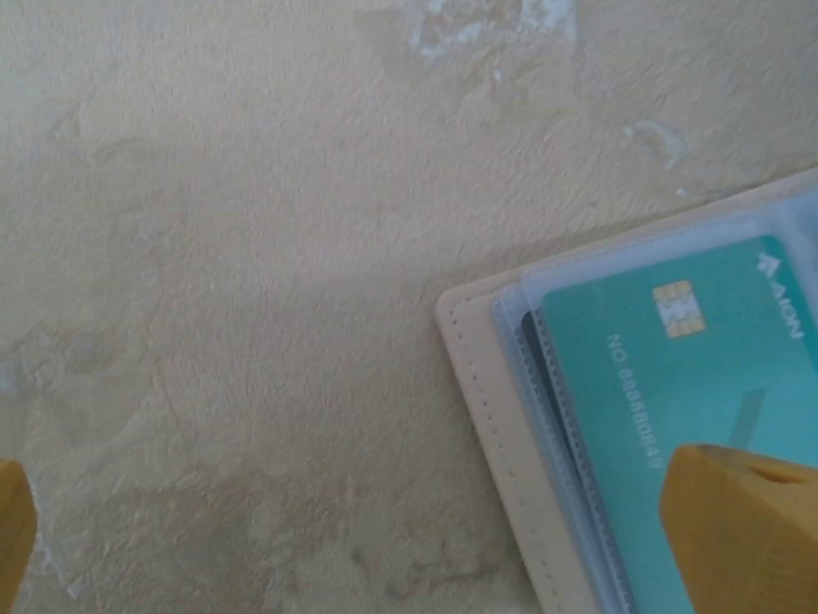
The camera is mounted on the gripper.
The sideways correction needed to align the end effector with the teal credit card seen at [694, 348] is 2.9 in to the right.
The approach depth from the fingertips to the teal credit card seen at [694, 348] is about 1.6 in.
